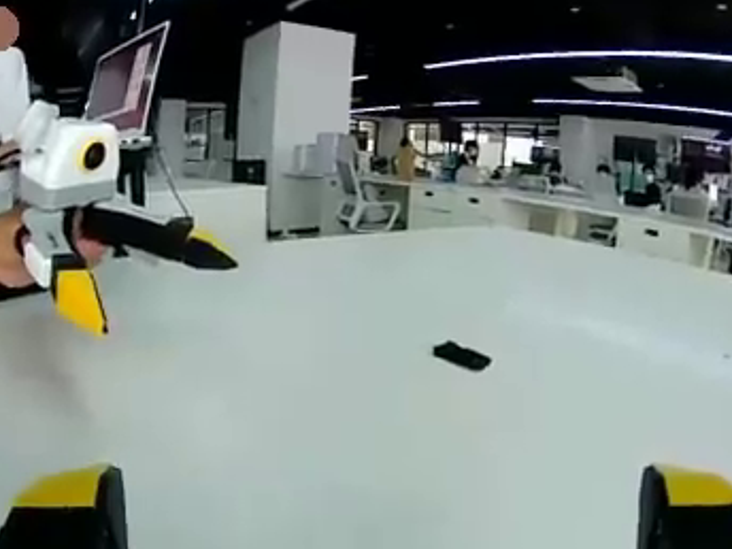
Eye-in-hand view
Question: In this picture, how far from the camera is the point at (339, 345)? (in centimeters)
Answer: Depth: 34.1 centimeters.

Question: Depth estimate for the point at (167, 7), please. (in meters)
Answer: About 3.986 meters.

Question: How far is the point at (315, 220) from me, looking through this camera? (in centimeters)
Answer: Looks like 495.5 centimeters.

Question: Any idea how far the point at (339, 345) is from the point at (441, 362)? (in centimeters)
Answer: 7.9 centimeters or so.

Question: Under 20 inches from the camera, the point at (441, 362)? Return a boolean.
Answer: true

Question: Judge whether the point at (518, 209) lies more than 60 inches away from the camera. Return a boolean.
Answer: true

